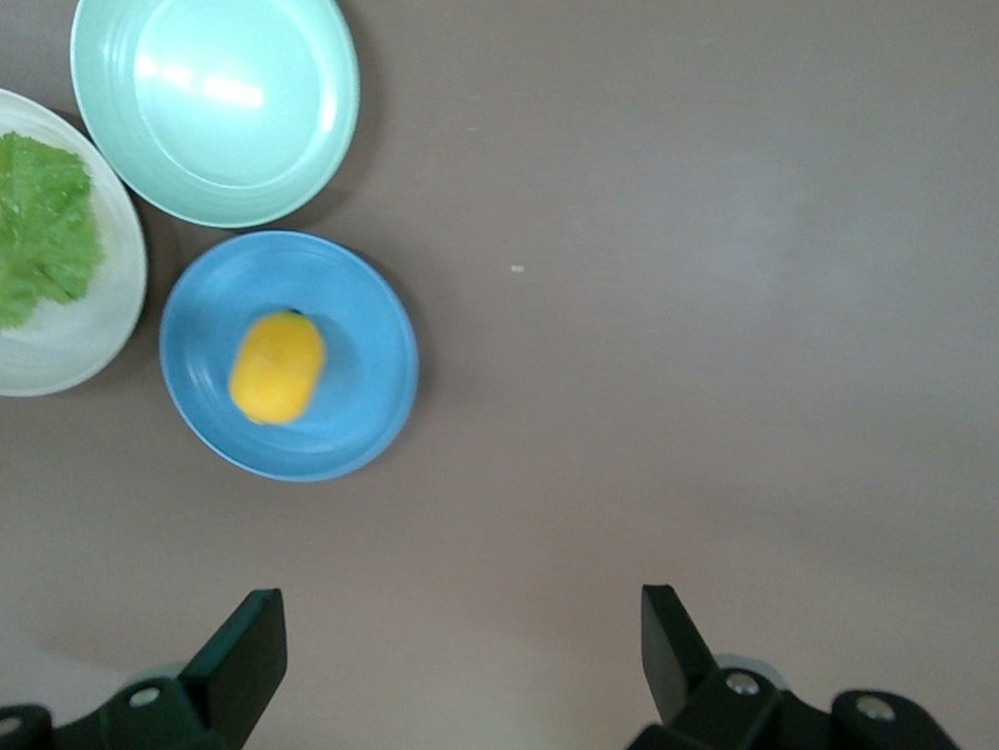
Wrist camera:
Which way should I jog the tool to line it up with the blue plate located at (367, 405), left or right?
Left.
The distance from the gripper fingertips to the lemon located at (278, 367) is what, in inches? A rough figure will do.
12in in a straight line.
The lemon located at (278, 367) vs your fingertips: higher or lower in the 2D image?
In the 2D image, the lemon located at (278, 367) appears higher than the fingertips.
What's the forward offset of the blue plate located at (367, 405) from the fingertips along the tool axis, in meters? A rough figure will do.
0.33m more.
